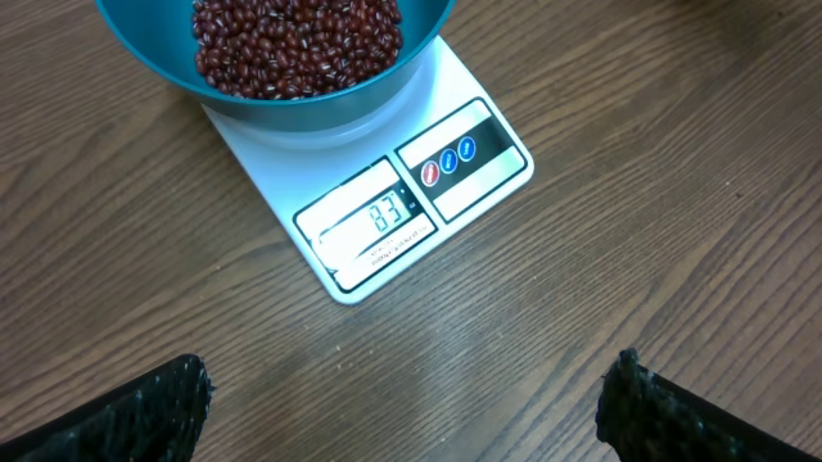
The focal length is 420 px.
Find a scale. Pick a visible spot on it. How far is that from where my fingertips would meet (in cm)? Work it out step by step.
Where the fingertips would meet: pixel (409, 379), depth: about 9.5 cm
Scale: pixel (375, 185), depth: about 25.0 cm
Ahead = object depth - fingertip depth = 25.0 - 9.5 = 15.5 cm
Right of the fingertips: about -2.2 cm
Down from the fingertips: about -6.2 cm
Distance = sqrt(ahead^2 + right^2 + down^2) = sqrt(15.5^2 + (-2.2)^2 + (-6.2)^2) = 16.8 cm
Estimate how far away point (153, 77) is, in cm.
27.5
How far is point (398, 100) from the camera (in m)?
0.255
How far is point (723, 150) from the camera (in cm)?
29.6
